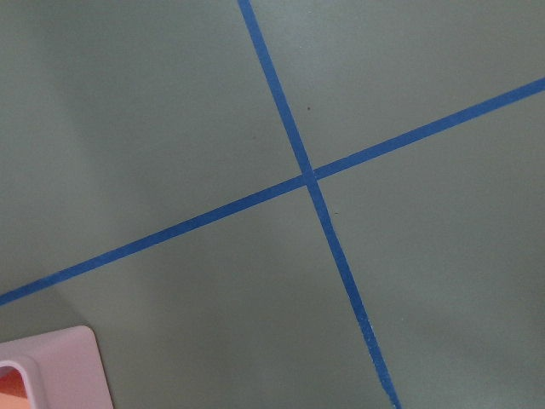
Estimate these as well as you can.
1. Please tell me the depth of point (43, 176) as seen from the camera.
37 centimeters
2. From this vantage point, how far off is point (18, 59)?
36 centimeters
3. distance from camera to point (278, 141)?
35 centimeters
4. Can you measure point (115, 365) to point (278, 141)?
26 centimeters
5. Give the depth of point (115, 365) relative to the camera.
37 centimeters
6. Can you measure point (18, 59) to point (220, 325)?
31 centimeters
7. How far is point (235, 395) from where the picture was taken?
36 centimeters
